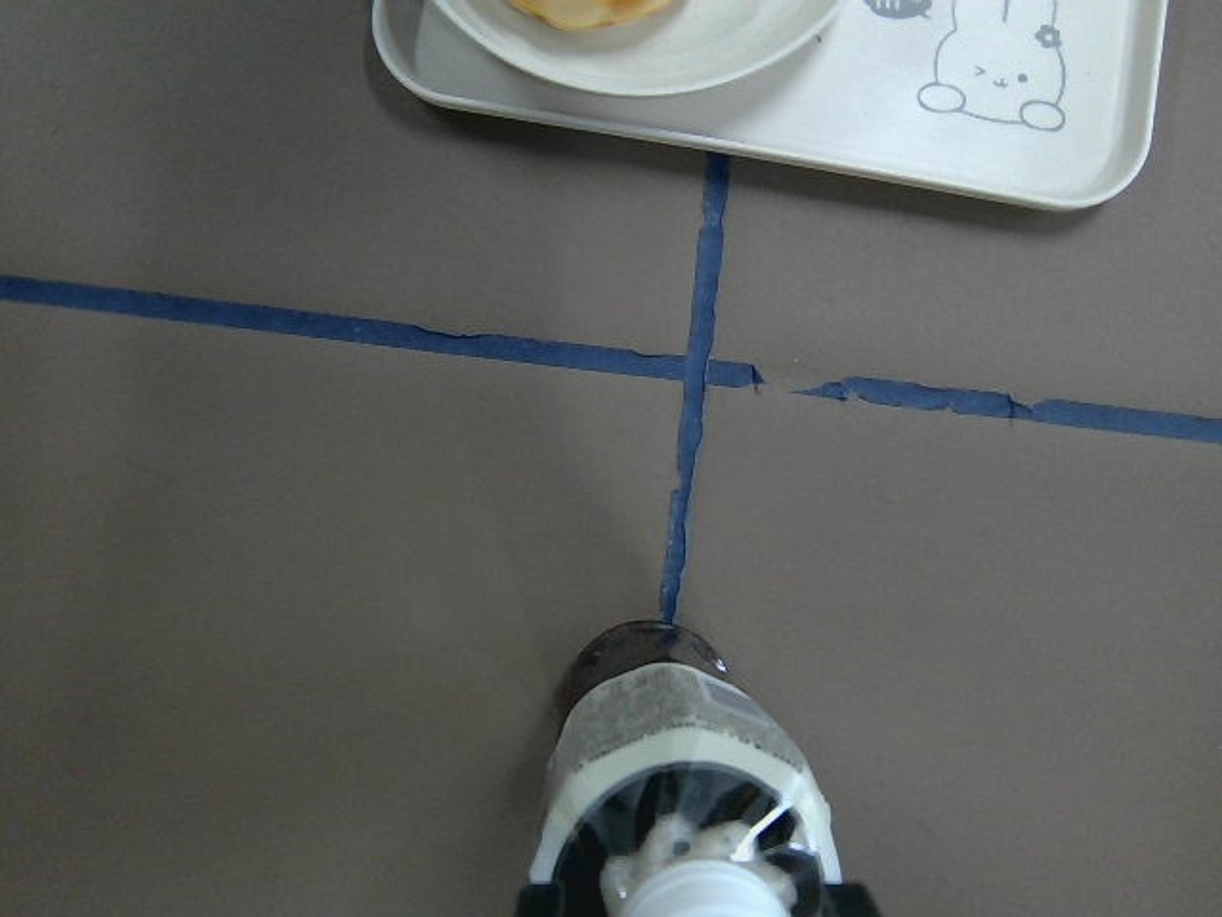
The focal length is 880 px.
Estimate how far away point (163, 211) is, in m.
0.351
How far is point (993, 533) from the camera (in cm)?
34.8
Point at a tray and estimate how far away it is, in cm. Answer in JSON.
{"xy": [1070, 155], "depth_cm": 35.5}
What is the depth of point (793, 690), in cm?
34.3
